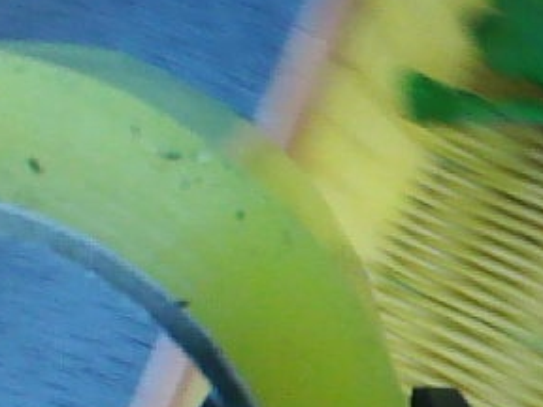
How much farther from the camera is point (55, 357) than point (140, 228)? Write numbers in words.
Twenty-three centimetres

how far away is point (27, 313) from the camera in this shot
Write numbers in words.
Thirty-two centimetres

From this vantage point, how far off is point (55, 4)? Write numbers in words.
Thirty-four centimetres

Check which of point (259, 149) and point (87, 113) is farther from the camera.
Point (259, 149)

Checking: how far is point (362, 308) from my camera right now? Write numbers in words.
Nine centimetres

